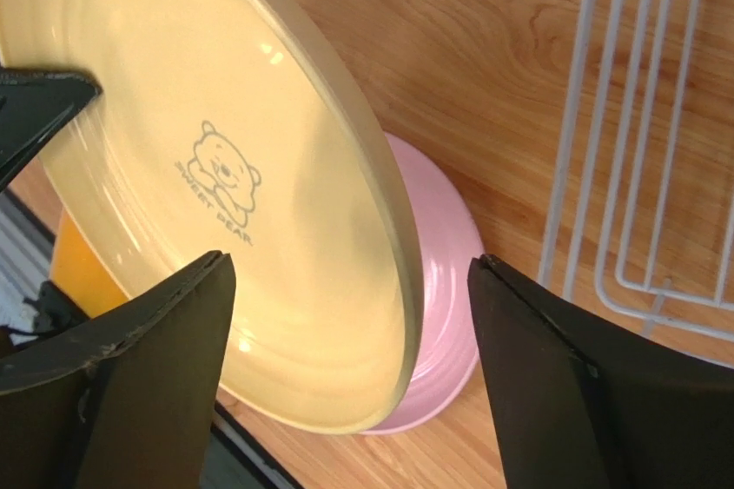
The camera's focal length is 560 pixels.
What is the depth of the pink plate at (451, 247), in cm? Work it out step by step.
Physical size ≈ 15.4 cm
Edge pixels: (419, 424), (438, 168)
Size in the image = sqrt((438 - 419)^2 + (424 - 168)^2) = 257 px
Depth = focal length * physical size / size in the image = 560 * 15.4 / 257 = 33.6 cm
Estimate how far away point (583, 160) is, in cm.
30.0
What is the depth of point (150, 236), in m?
0.249
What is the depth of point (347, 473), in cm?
40.0
